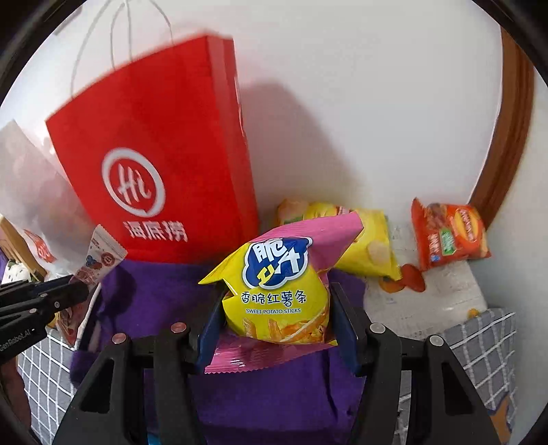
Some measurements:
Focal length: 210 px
Please give distance of pixel (x=268, y=408) from pixel (x=410, y=196).
(A) 374 millimeters
(B) 558 millimeters
=> A
Give me the depth of pixel (x=268, y=408).
(A) 75 millimeters
(B) 154 millimeters
(C) 316 millimeters
=> B
Can you see whether pixel (x=167, y=153) or pixel (x=309, y=90) is farther from the camera?
(A) pixel (x=167, y=153)
(B) pixel (x=309, y=90)
=> B
